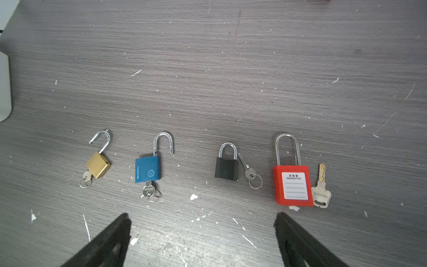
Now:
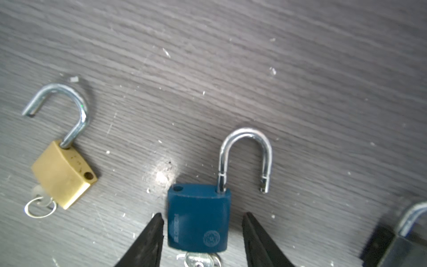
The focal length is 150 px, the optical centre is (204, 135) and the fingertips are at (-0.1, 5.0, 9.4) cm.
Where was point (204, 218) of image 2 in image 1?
[148, 165]
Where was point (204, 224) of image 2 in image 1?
[147, 167]
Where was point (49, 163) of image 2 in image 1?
[93, 160]
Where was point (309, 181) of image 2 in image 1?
[188, 147]
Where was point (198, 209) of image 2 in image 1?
[146, 162]
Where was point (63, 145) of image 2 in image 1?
[99, 152]
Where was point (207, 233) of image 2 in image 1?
[149, 171]
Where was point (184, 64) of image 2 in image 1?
[142, 118]
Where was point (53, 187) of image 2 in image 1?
[94, 169]
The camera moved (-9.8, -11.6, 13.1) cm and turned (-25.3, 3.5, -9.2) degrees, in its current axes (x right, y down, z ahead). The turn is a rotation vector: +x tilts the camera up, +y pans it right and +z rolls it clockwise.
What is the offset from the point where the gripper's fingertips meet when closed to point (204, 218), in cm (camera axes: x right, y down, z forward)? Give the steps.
In image 1: (148, 165)
Lens distortion: small
Without the rotation = (148, 165) rotated by (25.3, -3.5, 9.2) degrees = (137, 87)
Parallax in y = 87 − 218 = -131 px
Pixels from centre = 87 − 135 = -48 px
Depth = (focal length × move down − pixels from centre × move ahead) / parallax = (150 × (-11.6) − (-48) × 13.1) / (-131) = (-1740 − (-628.8)) / (-131) = -1111.2 / (-131) = 8.5 cm
Right of the camera ≈ 0.0 cm
Down from the camera ≈ 4.4 cm
From the fingertips = (right, down, depth) − fingertips = (0.0, 4.4, 8.5) − (-0.1, 5.0, 9.4) = (0.1, -0.6, -0.9) cm
Between the fingers? yes
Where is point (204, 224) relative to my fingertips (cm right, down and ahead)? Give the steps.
In image 1: (147, 167)
Lens distortion: small
Without the rotation = (147, 167) rotated by (25.3, -3.5, 9.2) degrees = (136, 89)
Parallax in y = 89 − 224 = -135 px
Pixels from centre = 89 − 135 = -46 px
Depth = (focal length × move down − pixels from centre × move ahead) / parallax = (150 × (-11.6) − (-46) × 13.1) / (-135) = (-1740 − (-602.6)) / (-135) = -1137.4 / (-135) = 8.4 cm
Right of the camera ≈ 0.0 cm
Down from the camera ≈ 4.7 cm
From the fingertips = (right, down, depth) − fingertips = (0.0, 4.7, 8.4) − (-0.1, 5.0, 9.4) = (0.1, -0.3, -1.0) cm
Between the fingers? yes
